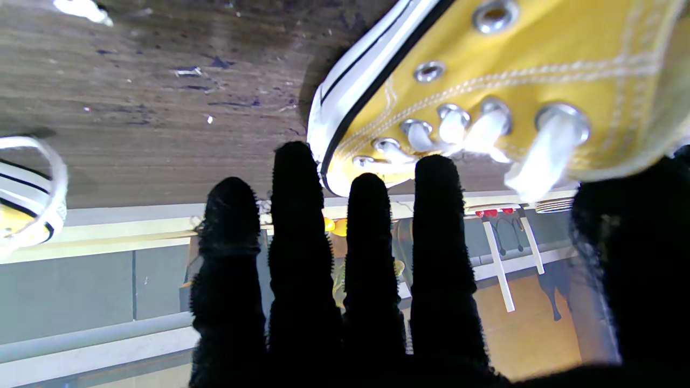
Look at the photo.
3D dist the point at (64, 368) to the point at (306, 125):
15.4 inches
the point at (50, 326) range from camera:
12.4 inches
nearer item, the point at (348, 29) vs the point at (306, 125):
The point at (348, 29)
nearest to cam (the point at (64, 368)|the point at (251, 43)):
The point at (251, 43)
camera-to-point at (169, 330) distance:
14.2 inches
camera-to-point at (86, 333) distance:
12.9 inches
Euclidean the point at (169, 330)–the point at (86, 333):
3.3 inches
